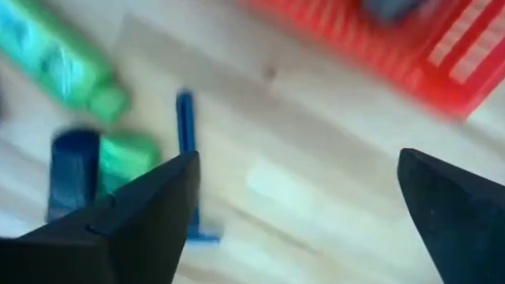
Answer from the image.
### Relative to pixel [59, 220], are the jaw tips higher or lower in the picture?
higher

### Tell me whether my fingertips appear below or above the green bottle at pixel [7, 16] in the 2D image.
below

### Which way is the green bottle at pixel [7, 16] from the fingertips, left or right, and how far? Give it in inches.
6 in to the left

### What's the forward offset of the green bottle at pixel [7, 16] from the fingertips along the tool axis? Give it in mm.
90 mm

